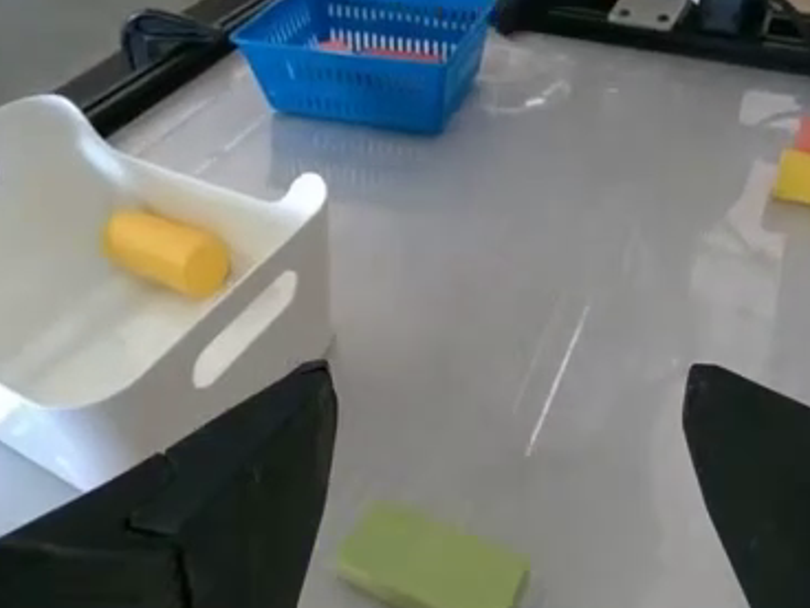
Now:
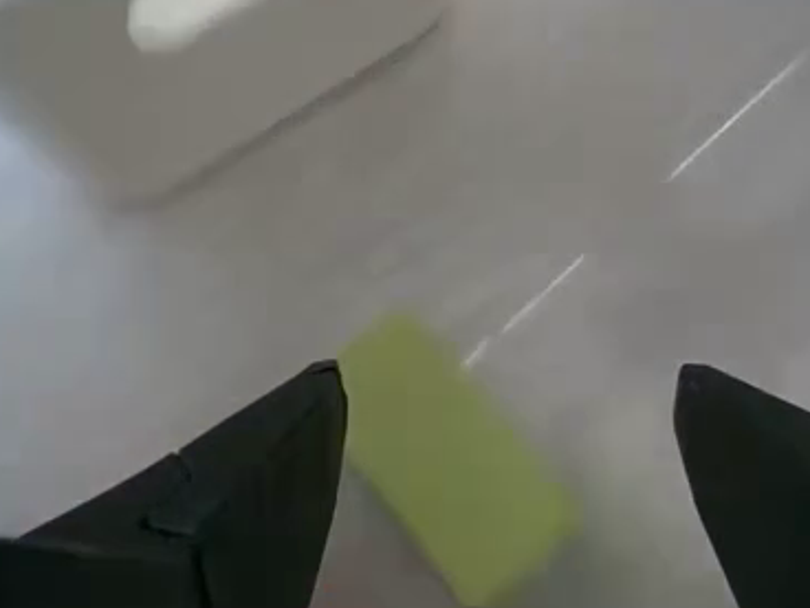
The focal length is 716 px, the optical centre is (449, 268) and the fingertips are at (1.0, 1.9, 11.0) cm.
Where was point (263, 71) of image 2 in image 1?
[247, 394]
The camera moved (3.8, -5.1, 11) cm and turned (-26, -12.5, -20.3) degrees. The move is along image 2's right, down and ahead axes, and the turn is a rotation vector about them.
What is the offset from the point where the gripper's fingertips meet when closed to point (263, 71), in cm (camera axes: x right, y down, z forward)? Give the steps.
In image 1: (247, 394)
Lens distortion: small
Corrected for the turn = (247, 394) rotated by (26, 12.5, 20.3) degrees = (430, 18)
Shift in x = 430 - 263 = 167 px
Pixels from centre = 430 - 449 = -19 px
Depth = (focal length · move right - pixels from centre · move ahead) / shift = (716 · 3.8 - (-19) · 11) / 167 = (2720.8 - (-209)) / 167 = 2929.8 / 167 = 17.5 cm
Right of the camera = (x - centre x) · depth / focal length = (263 - 449) · 17.5 / 716 = -4.5 cm
Down from the camera = (y - centre y) · depth / focal length = (71 - 268) · 17.5 / 716 = -4.8 cm
From the fingertips = (right, down, depth) - fingertips = (-4.5, -4.8, 17.5) - (1.0, 1.9, 11.0) = (-5.5, -6.7, 6.5) cm
Between the fingers? no
